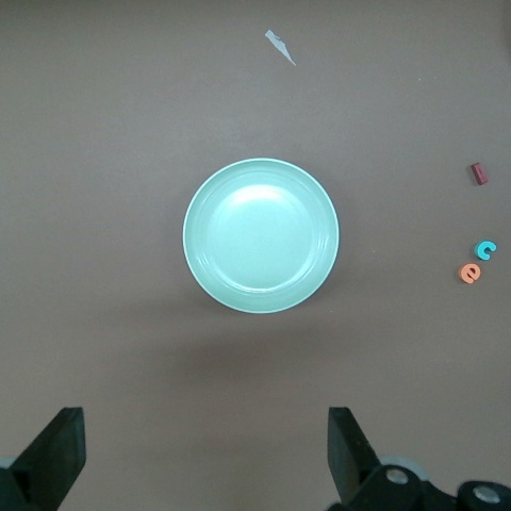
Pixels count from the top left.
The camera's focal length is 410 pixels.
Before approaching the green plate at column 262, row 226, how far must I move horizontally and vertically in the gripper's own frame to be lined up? 4.7 cm right and 7.3 cm up
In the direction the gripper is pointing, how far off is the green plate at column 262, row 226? roughly 38.1 cm
